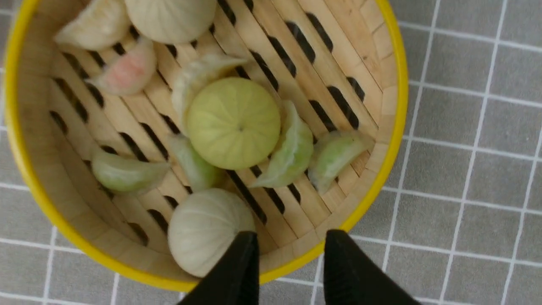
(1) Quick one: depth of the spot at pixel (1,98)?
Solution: Depth: 24.9 centimeters.
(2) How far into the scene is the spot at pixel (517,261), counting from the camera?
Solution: 29.1 centimeters.
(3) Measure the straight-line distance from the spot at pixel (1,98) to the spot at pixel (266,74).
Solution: They're about 17.2 centimeters apart.
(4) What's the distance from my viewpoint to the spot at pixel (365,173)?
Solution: 24.7 centimeters, roughly.
